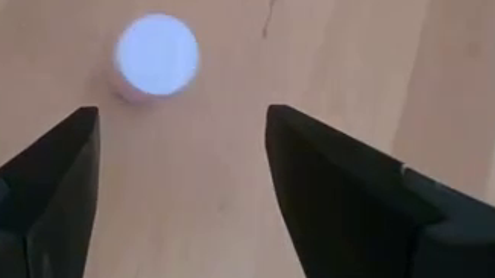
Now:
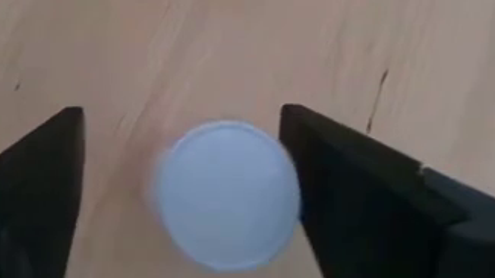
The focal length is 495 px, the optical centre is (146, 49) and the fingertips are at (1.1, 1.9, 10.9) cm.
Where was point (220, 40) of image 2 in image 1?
out of view
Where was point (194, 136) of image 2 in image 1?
[143, 26]
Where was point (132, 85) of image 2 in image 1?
[102, 17]
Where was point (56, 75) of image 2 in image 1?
[48, 17]
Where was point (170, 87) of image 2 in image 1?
[129, 15]
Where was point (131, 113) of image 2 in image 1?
[102, 33]
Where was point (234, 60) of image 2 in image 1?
out of view
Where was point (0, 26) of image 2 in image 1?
out of view
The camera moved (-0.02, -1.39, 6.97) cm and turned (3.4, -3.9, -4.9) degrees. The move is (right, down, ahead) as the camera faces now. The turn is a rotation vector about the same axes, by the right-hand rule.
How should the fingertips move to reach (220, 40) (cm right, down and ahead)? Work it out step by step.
Match in image 1: out of view, so can't triangulate
Depth by eye ≈ 15.9 cm
Right of the camera = (x − centre x) × depth / focal length = (220 − 146) × 15.9 / 495 = 2.4 cm
Down from the camera = (y − centre y) × depth / focal length = (40 − 49) × 15.9 / 495 = -0.3 cm
Offset = (right, down, depth) − fingertips = (2.4, -0.3, 15.9) − (1.1, 1.9, 10.9) = (1.3, -2.2, 5.0) cm
Between the fingers? no
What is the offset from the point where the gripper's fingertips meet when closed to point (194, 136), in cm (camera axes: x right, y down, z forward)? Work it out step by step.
Match in image 1: (143, 26)
Lens distortion: small
Without the rotation = (143, 26) rotated by (-3.4, 3.9, 4.9) degrees = (177, 57)
Disparity in y = 57 − 136 = -79 px
Pixels from centre = 57 − 49 = 8 px
Depth = (focal length × move down − pixels from centre × move ahead) / disparity = (495 × (-1.39) − 8 × 6.97) / (-79) = (-688.05 − 55.76) / (-79) = -743.81 / (-79) = 9.4 cm
Right of the camera = (x − centre x) × depth / focal length = (194 − 146) × 9.4 / 495 = 0.9 cm
Down from the camera = (y − centre y) × depth / focal length = (136 − 49) × 9.4 / 495 = 1.7 cm
Offset = (right, down, depth) − fingertips = (0.9, 1.7, 9.4) − (1.1, 1.9, 10.9) = (-0.2, -0.2, -1.5) cm
Between the fingers? yes
